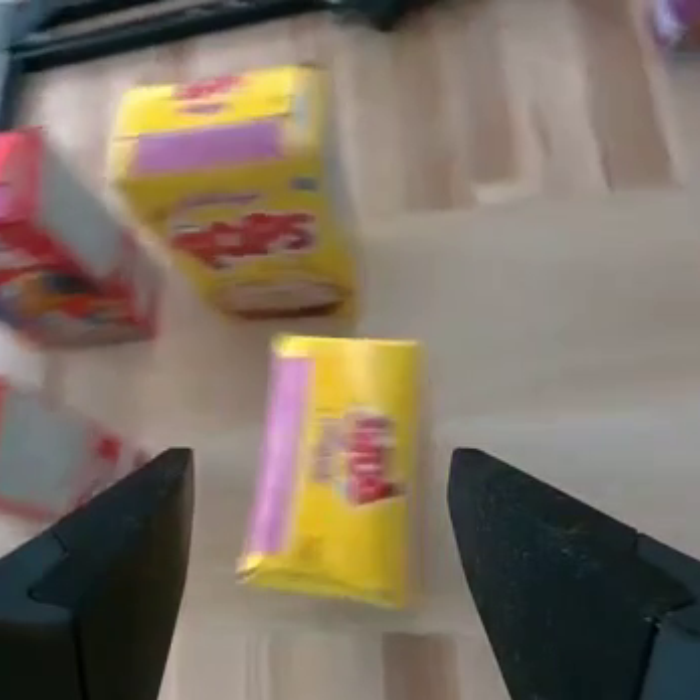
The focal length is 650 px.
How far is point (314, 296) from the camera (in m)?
0.297
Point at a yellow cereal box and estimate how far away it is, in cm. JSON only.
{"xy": [328, 536], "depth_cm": 16.7}
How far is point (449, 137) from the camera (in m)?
0.328
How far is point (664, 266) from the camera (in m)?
0.283
